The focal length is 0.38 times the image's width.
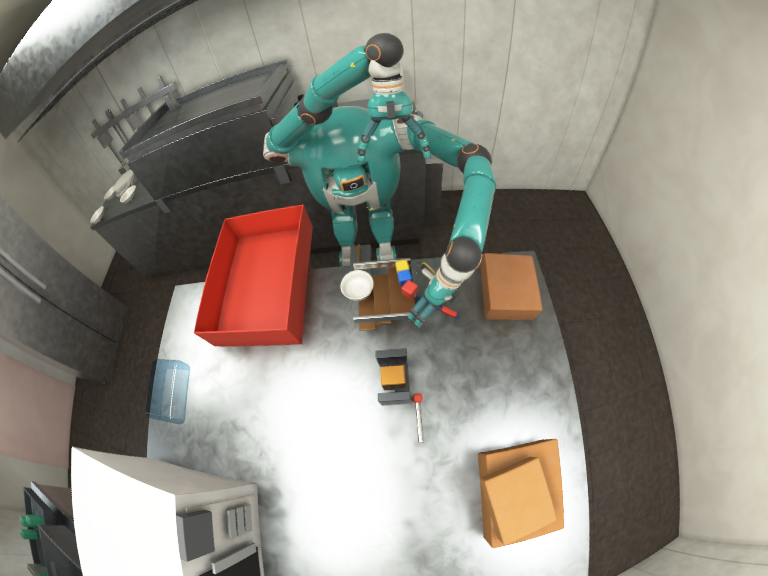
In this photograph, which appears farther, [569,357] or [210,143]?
[569,357]

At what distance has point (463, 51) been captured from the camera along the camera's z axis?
130.2cm

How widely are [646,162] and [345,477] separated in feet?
8.48

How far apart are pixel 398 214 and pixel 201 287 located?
1.20 meters

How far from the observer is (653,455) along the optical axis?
3.704ft

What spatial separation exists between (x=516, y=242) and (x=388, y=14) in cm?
177.0

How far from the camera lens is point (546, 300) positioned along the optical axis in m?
0.88

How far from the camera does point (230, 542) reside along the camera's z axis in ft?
1.48

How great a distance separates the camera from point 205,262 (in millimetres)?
2048

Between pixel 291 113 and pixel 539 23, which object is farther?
pixel 539 23

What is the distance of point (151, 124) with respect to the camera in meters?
1.23

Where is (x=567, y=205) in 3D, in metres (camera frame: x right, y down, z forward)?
(1.641, -0.738, 2.191)

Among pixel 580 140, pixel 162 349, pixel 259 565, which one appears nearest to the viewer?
pixel 259 565

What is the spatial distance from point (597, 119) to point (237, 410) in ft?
9.35

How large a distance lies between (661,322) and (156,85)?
390.2 centimetres

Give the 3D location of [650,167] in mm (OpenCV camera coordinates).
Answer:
(1926, -871, 1359)

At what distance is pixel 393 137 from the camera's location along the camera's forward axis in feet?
2.88

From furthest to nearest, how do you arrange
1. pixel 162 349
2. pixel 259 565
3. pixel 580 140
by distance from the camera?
pixel 580 140, pixel 162 349, pixel 259 565

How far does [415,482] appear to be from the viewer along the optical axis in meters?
0.66

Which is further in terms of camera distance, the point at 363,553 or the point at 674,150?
the point at 674,150

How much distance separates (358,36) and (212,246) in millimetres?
1716

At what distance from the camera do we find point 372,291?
90.4 centimetres

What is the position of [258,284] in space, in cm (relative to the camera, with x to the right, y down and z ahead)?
(-45.7, -1.3, 99.9)
